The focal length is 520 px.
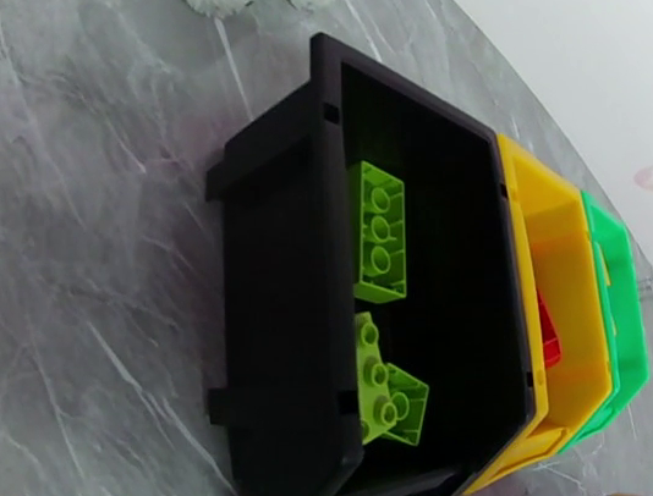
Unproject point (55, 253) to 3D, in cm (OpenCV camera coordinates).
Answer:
(-9.8, 0.1, 16.6)

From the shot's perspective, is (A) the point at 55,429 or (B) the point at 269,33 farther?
(B) the point at 269,33

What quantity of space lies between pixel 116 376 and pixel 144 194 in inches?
2.84

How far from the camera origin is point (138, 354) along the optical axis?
178 mm

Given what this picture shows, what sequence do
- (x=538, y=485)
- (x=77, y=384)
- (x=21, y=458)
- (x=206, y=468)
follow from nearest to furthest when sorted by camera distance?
(x=21, y=458)
(x=77, y=384)
(x=206, y=468)
(x=538, y=485)

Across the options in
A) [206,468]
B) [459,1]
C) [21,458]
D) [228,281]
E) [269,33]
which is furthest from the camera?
[459,1]

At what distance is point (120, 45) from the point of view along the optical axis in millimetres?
202

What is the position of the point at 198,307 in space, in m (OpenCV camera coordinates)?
(-0.052, 0.023, 0.201)

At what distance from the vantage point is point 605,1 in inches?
15.97

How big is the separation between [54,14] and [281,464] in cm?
20.5

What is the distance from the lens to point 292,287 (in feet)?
0.535

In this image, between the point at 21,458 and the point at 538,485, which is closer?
the point at 21,458

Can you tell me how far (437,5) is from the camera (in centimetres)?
42.7

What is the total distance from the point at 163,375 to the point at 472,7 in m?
0.453

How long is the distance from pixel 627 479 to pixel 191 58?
2.071 ft

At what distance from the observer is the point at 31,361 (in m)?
0.150

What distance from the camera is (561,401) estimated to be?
11.91 inches

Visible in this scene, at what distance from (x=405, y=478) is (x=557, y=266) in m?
0.197

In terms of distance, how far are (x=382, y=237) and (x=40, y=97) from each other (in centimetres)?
17.3

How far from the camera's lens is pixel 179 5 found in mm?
230

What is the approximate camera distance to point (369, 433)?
185 millimetres

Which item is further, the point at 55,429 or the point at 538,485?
the point at 538,485

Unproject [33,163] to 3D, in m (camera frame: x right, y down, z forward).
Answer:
(-0.111, -0.033, 0.167)
